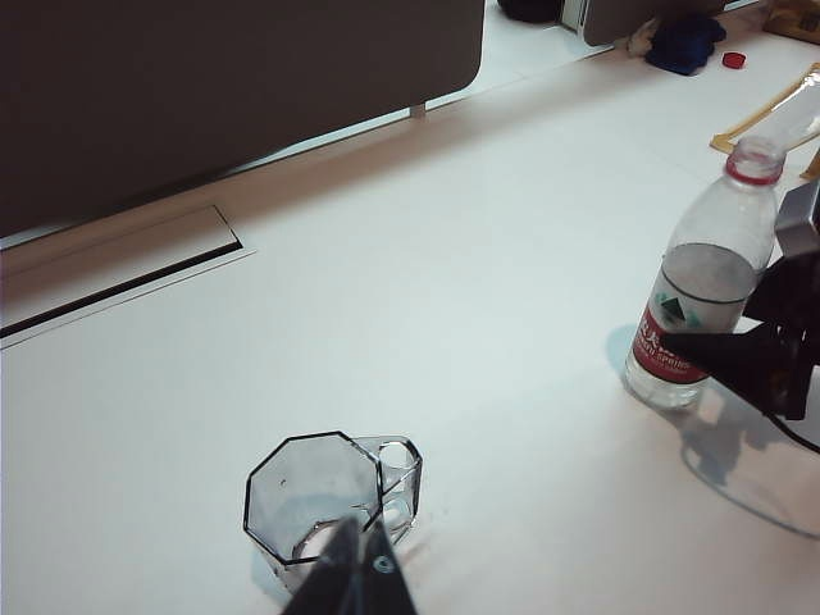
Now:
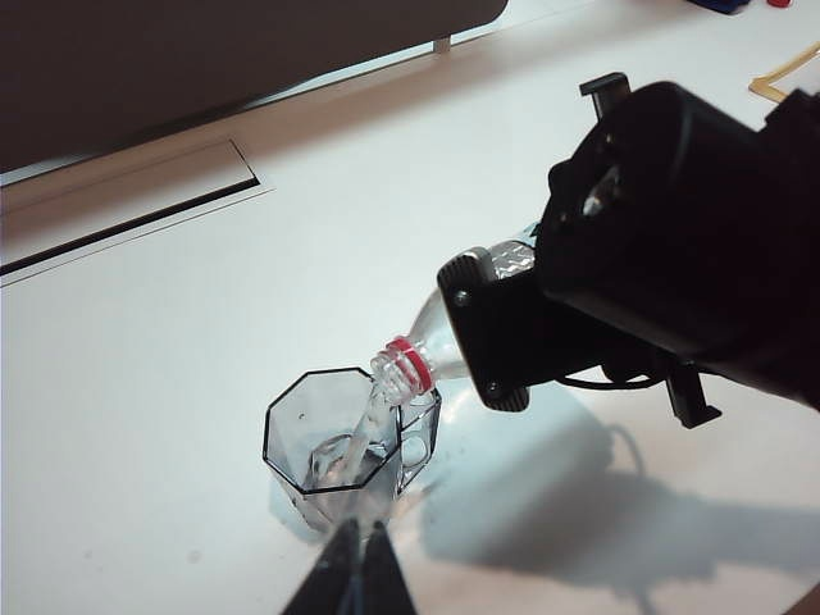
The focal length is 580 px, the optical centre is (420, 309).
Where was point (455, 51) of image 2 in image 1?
[432, 116]
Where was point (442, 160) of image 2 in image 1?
[421, 220]
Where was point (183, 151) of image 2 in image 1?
[169, 217]
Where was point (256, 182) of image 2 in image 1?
[239, 245]
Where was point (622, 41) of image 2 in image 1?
[589, 104]
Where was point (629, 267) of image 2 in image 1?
moved
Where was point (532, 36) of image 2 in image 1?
[504, 100]
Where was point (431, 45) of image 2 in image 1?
[407, 111]
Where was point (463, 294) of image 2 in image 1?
moved
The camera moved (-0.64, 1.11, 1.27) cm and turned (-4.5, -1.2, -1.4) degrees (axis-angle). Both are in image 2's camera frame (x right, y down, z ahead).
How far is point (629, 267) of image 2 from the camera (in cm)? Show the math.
Same point in image 1: it moved, so can't triangulate
Depth by eye: about 17.0 cm
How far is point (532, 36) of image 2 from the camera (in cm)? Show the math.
Same point in image 1: (504, 100)
Lens distortion: small
With the camera's turn undone = (504, 100) rotated by (4.5, 1.2, 1.4) degrees = (525, 48)
Disparity in y = 48 - 36 = 12 px
Pixels from centre = 48 - 309 = -261 px
Depth = (focal length * move down - pixels from centre * move ahead) / disparity = (580 * 1.11 - (-261) * 1.27) / 12 = (643.8 - (-331.47)) / 12 = 975.27 / 12 = 81.3 cm
